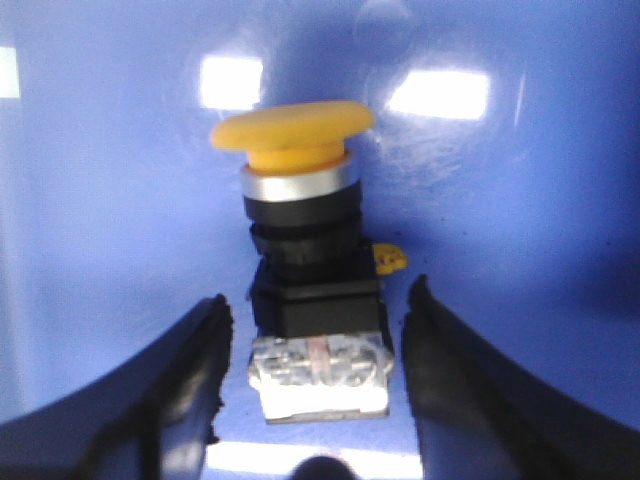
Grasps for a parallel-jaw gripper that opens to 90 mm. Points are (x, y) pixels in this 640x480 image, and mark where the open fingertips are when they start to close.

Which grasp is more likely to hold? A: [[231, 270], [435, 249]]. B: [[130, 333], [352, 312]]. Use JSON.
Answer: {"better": "A", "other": "finger_hits_object"}

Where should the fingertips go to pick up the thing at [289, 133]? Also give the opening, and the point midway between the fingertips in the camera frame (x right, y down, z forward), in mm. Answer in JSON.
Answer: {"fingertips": [[216, 262], [448, 235]], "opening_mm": 65, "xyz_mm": [2, 9, 136]}

